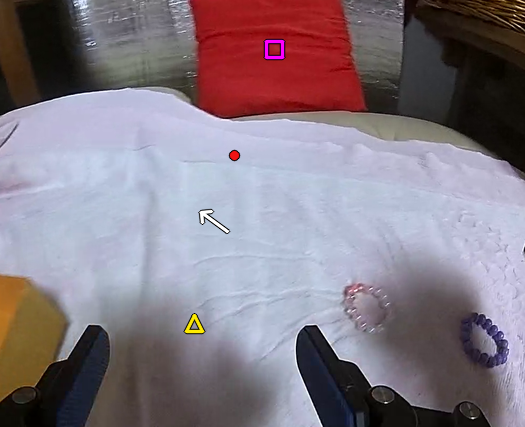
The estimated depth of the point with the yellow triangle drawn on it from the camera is 24.1 cm.
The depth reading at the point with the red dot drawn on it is 46.5 cm.
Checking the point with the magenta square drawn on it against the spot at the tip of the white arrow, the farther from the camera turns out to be the point with the magenta square drawn on it.
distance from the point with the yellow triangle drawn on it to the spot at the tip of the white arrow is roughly 14.9 cm
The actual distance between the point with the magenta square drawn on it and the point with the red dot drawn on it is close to 40.6 cm.
